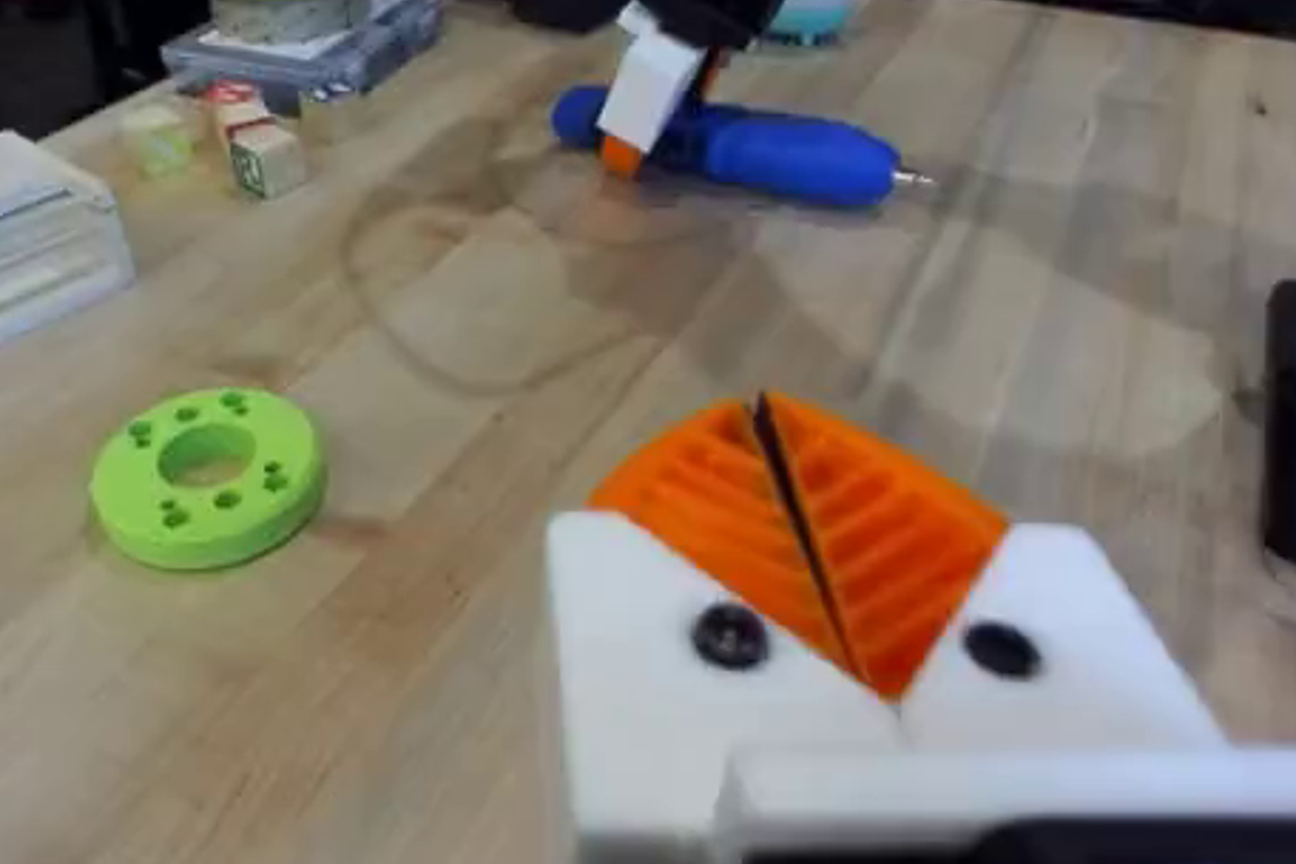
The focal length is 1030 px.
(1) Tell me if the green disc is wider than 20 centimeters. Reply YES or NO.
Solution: NO
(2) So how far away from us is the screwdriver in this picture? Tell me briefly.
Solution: Around 56.6 centimeters.
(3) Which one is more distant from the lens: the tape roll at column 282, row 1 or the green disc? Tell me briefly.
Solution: The more distant is the tape roll.
